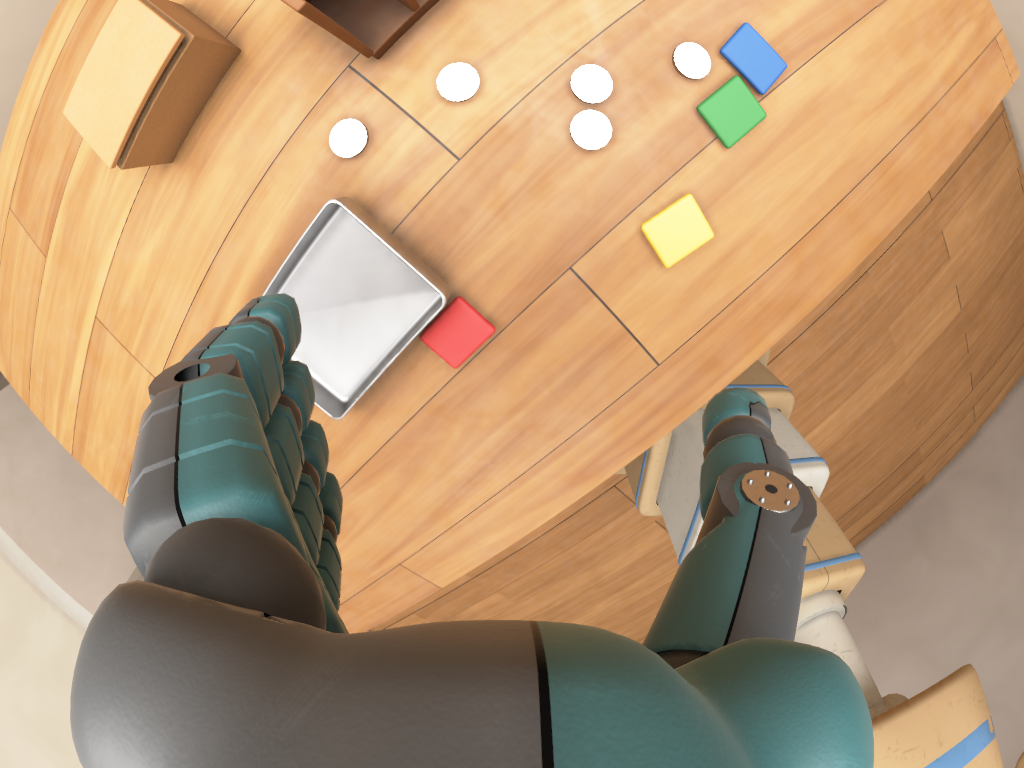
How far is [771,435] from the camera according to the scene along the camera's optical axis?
0.460 feet

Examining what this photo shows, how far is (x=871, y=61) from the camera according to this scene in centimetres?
27.0

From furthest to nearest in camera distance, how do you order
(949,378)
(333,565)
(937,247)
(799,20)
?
(949,378) > (937,247) > (799,20) > (333,565)

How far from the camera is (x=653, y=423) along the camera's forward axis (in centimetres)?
47.5

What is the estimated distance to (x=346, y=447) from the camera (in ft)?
1.605

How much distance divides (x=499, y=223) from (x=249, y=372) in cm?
31.5

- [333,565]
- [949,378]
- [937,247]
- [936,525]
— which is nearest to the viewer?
[333,565]

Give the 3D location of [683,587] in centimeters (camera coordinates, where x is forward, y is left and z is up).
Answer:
(8.9, -3.9, -4.7)

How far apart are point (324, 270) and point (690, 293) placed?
35.7cm

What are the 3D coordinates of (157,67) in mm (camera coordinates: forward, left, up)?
(208, 286, 256)

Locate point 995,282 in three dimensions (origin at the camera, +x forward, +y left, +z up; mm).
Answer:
(1100, -2205, 463)

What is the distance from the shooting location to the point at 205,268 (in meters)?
0.384

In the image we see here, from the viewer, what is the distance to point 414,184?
0.358 metres

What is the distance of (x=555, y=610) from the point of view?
6.222ft

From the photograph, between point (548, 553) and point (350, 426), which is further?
point (548, 553)

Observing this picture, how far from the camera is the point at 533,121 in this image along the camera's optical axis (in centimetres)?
33.3

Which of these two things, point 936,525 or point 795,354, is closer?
point 795,354

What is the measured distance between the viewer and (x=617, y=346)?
0.432 meters

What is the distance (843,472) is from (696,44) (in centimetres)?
193.7

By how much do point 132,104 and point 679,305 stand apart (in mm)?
544

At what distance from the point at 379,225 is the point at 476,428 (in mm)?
234

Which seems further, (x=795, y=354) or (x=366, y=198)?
(x=795, y=354)

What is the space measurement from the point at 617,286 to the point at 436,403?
220 millimetres
